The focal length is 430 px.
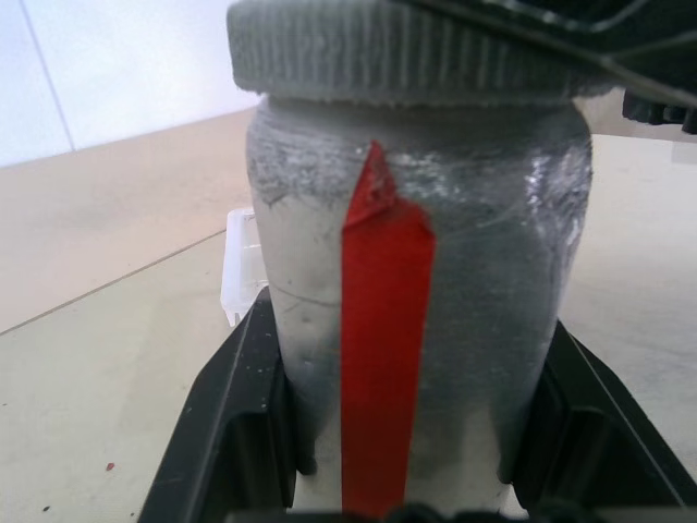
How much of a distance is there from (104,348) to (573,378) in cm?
21.6

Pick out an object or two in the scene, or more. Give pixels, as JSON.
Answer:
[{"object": "clear box", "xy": [241, 268]}, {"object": "jar", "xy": [420, 327]}]

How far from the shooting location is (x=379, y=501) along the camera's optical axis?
6.5cm

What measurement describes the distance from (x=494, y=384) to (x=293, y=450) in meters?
0.033

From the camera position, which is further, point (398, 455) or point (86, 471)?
point (86, 471)

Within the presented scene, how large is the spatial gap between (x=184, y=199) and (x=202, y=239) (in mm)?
95

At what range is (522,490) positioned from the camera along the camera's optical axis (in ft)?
0.228

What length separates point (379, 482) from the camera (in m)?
0.063

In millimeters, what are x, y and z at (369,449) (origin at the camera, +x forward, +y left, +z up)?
(61, -3, -26)

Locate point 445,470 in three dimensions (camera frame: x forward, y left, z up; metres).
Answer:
(0.064, -0.014, -0.031)

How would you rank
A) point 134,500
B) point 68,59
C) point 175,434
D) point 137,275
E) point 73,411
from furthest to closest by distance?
point 68,59 > point 137,275 > point 73,411 > point 134,500 > point 175,434

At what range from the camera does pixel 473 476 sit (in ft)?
0.217

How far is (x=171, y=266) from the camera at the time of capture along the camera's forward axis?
285mm

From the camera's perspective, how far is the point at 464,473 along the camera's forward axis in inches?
2.56

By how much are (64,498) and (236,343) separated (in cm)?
12.4

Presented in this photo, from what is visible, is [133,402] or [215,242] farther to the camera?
[215,242]

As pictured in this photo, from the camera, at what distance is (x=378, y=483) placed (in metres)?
0.063

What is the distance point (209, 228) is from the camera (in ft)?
1.105
